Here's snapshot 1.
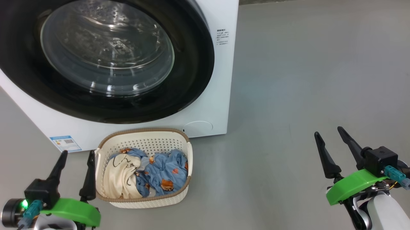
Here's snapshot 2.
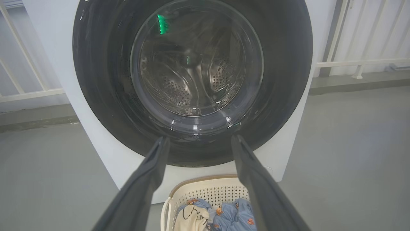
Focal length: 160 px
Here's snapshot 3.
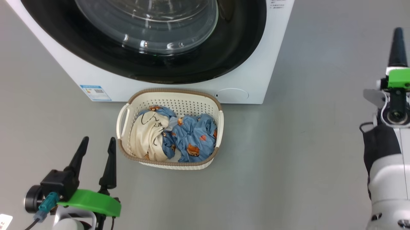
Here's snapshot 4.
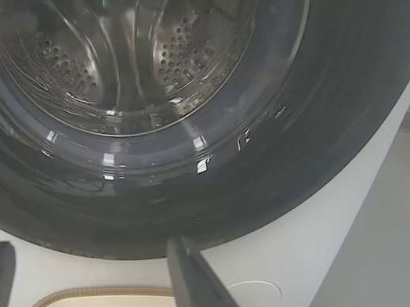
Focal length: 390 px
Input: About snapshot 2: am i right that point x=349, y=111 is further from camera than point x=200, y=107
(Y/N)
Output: Y.
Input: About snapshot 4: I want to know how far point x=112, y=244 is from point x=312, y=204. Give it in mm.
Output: 241
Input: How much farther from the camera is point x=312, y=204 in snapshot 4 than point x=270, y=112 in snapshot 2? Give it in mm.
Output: 110
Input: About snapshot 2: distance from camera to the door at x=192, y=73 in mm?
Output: 400
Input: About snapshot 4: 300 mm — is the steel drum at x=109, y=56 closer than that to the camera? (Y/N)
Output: N.
